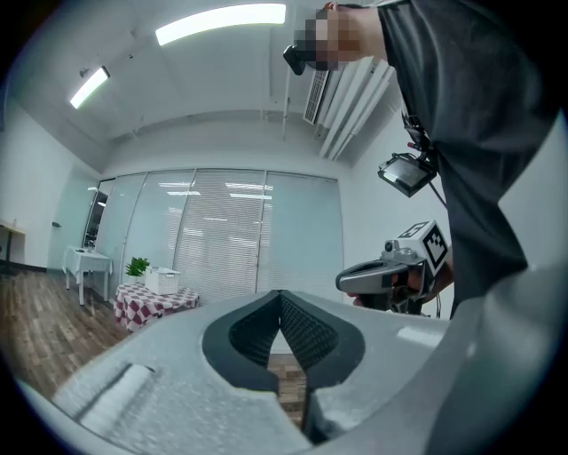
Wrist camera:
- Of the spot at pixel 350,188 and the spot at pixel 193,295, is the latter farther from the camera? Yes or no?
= No
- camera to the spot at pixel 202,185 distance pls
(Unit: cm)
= 181
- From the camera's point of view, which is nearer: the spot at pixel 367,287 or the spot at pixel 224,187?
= spot at pixel 367,287
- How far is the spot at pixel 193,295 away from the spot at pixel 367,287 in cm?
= 158
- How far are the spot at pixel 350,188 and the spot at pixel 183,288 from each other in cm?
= 275
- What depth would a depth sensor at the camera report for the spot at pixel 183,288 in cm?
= 134
